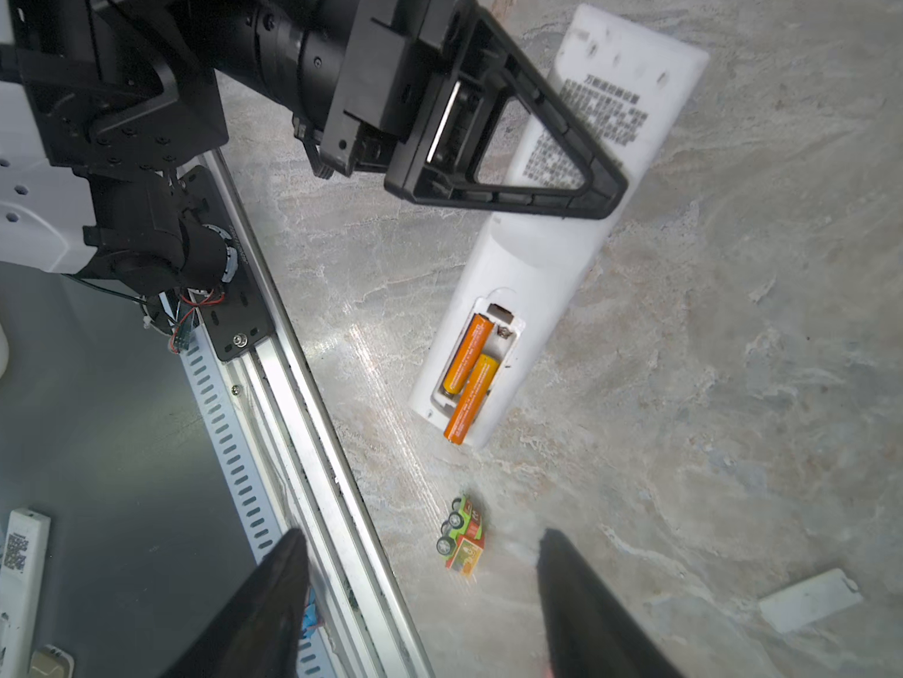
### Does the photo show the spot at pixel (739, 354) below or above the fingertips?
Above.

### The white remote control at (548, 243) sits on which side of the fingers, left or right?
Right.

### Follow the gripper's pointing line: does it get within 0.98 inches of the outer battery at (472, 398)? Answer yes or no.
No.

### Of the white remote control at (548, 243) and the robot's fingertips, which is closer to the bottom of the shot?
The robot's fingertips.

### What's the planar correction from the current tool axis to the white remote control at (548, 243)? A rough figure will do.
Right by 5 centimetres / up by 4 centimetres.

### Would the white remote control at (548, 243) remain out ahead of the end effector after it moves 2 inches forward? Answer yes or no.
Yes.

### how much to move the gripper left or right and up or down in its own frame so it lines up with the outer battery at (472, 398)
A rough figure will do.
Right by 3 centimetres / down by 3 centimetres.

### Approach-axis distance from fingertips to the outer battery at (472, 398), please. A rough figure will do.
9 centimetres.

